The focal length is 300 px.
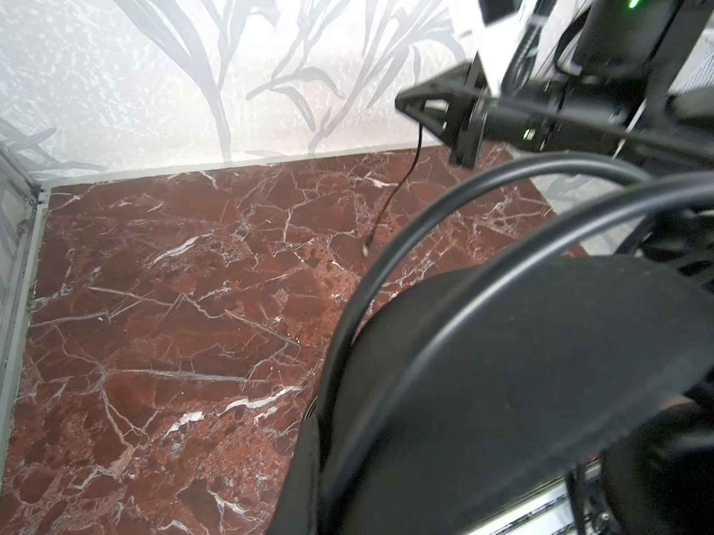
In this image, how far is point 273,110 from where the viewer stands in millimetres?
637

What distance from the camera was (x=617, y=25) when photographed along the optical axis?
23.5 cm

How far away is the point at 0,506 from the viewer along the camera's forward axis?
12.88 inches

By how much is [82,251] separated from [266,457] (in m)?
0.463

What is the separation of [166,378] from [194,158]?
454 millimetres

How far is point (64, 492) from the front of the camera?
347 millimetres

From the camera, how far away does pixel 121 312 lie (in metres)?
0.461

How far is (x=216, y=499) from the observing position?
381 mm

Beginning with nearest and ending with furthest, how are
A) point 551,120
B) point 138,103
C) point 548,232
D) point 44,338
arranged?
point 548,232
point 551,120
point 44,338
point 138,103

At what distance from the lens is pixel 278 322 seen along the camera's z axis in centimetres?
51.3

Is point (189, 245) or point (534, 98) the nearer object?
point (534, 98)

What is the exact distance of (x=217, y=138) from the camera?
63.5cm

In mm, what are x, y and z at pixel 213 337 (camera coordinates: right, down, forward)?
(-238, 108, 477)

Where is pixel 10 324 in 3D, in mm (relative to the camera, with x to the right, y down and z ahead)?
(-564, 87, 439)

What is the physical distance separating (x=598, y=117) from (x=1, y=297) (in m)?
0.858

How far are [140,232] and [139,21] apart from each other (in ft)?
1.053

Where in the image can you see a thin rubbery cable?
[396, 188]
